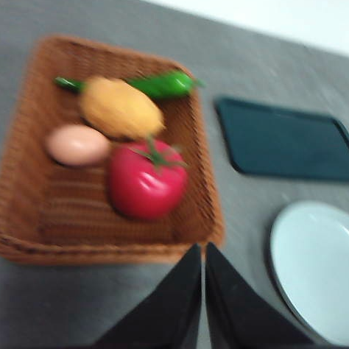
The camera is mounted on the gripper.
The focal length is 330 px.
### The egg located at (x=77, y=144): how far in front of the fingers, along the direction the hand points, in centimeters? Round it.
Approx. 22 centimeters.

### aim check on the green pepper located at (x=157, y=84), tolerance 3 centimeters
No.

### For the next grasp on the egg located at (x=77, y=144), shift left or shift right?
Left.

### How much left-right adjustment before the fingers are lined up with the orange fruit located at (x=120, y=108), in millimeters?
Left: 92 millimeters.

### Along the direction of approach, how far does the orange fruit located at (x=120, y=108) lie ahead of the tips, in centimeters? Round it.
Approx. 26 centimeters.

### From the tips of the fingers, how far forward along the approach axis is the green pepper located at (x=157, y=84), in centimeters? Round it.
Approx. 33 centimeters.

